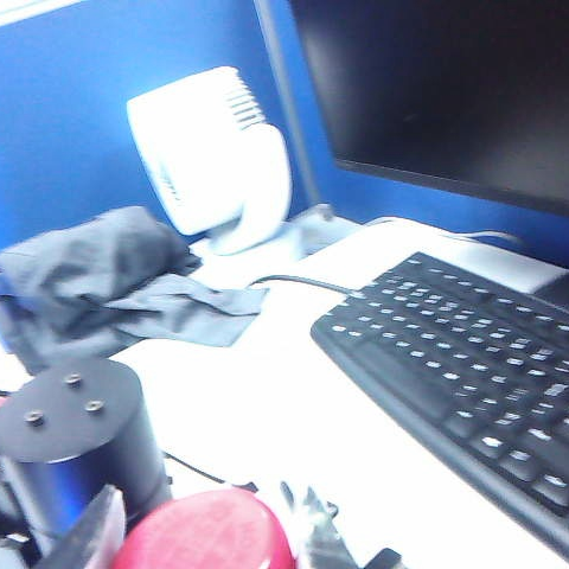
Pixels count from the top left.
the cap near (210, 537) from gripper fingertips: 0.011m
